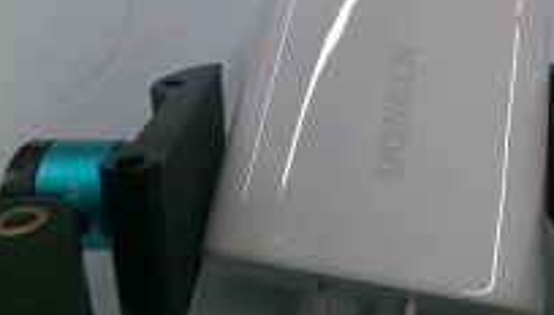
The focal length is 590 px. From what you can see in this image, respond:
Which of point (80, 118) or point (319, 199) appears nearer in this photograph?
point (319, 199)

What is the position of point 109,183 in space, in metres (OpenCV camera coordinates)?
(-0.019, 0.003, 0.068)

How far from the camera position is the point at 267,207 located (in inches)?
3.03

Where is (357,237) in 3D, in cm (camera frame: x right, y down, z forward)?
(1.0, 1.0, 7.5)

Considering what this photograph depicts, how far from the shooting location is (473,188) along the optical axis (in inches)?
2.95

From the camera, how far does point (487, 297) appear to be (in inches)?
2.80

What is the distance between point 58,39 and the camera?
0.123 meters

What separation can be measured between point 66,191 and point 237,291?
0.125 ft

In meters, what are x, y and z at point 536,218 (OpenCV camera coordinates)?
(0.034, 0.008, 0.075)

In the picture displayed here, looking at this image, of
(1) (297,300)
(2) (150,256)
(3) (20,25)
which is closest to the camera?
(2) (150,256)

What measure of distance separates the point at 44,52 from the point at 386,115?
7.7cm

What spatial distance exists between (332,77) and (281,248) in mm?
24

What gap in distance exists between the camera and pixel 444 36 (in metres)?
0.082

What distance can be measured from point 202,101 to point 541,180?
48mm

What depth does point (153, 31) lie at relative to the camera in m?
0.122

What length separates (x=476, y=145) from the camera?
0.251 feet

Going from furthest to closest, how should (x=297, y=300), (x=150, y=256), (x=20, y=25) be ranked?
(x=20, y=25), (x=297, y=300), (x=150, y=256)

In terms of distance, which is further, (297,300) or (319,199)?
(297,300)

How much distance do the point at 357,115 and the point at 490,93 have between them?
19 mm

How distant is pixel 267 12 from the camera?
0.087 meters

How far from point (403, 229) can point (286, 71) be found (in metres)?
0.027

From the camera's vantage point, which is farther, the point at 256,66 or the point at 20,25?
the point at 20,25

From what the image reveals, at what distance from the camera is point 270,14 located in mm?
86
